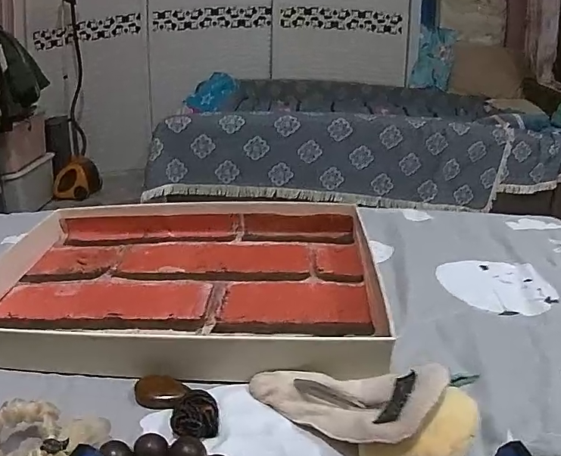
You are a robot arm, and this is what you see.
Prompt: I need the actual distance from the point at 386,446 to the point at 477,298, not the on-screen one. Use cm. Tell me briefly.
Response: Measured in 3D, the distance from the point at 386,446 to the point at 477,298 is 20.6 cm.

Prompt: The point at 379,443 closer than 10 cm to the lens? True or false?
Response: False.

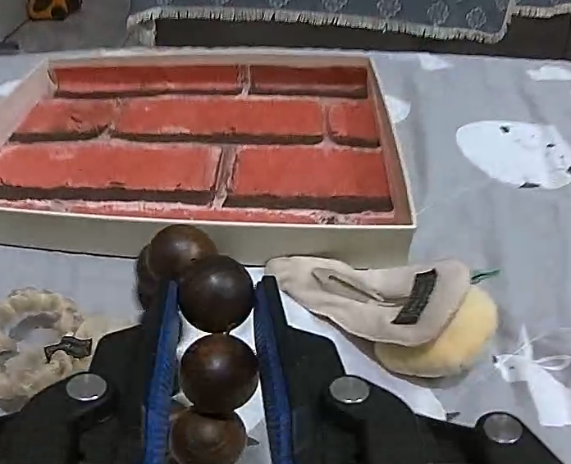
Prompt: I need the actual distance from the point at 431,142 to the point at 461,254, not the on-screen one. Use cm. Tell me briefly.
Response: Measured in 3D, the distance from the point at 431,142 to the point at 461,254 is 12.7 cm.

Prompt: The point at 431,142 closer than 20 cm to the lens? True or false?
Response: False.

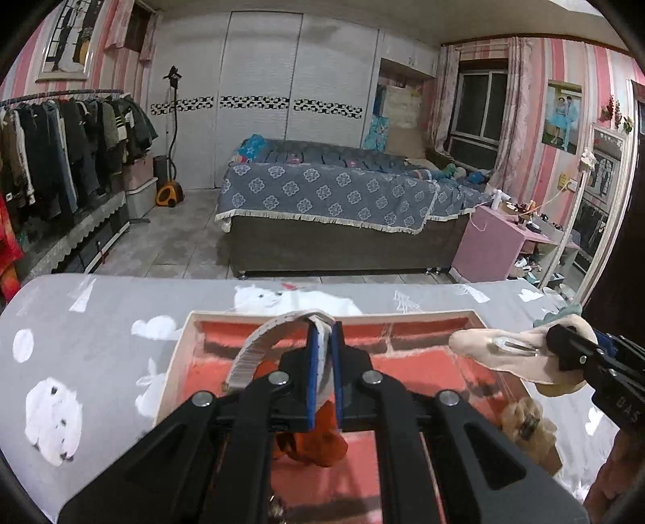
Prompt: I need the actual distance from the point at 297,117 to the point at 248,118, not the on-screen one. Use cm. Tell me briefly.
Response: Measured in 3D, the distance from the point at 297,117 to the point at 248,118 is 62.4 cm.

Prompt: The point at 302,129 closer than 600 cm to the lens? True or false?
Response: True.

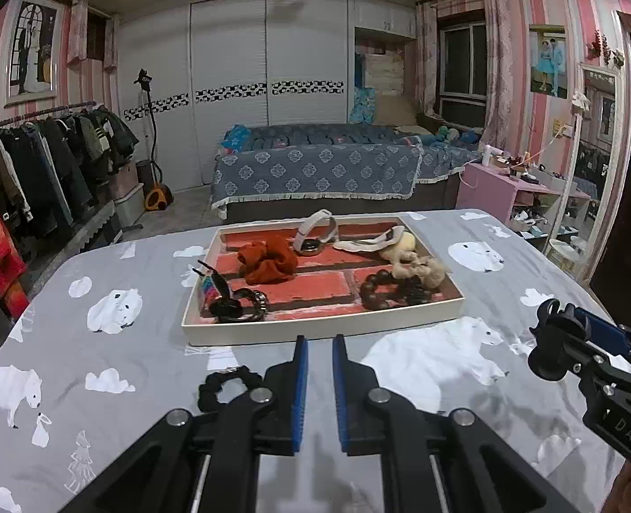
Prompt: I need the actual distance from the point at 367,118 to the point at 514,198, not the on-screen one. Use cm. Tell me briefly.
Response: Measured in 3D, the distance from the point at 367,118 to the point at 514,198 is 249.4 cm.

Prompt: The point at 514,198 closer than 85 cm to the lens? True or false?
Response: False.

